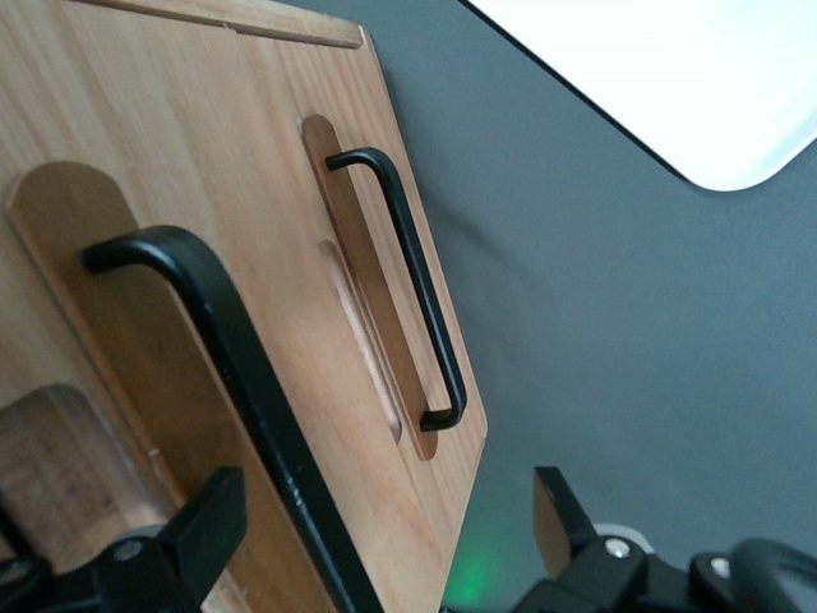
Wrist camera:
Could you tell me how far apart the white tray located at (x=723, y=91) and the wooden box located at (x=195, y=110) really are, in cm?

29

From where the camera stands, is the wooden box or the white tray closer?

wooden box

